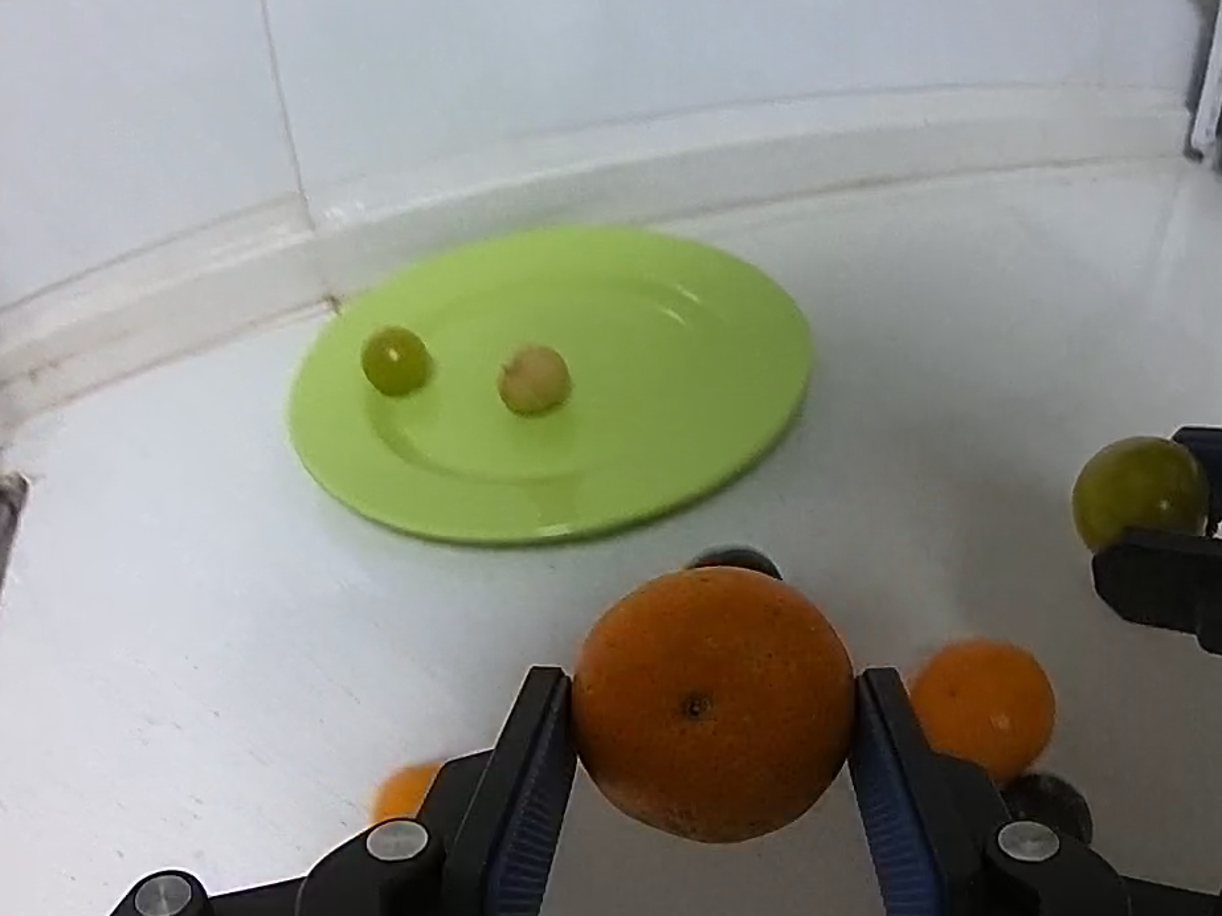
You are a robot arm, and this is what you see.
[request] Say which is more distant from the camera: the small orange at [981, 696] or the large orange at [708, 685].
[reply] The small orange.
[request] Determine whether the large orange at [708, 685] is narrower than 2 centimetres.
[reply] No.
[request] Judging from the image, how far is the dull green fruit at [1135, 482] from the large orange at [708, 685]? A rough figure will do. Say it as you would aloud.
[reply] Nine centimetres.
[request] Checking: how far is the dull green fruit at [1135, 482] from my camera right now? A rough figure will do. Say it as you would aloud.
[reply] Fourteen centimetres.
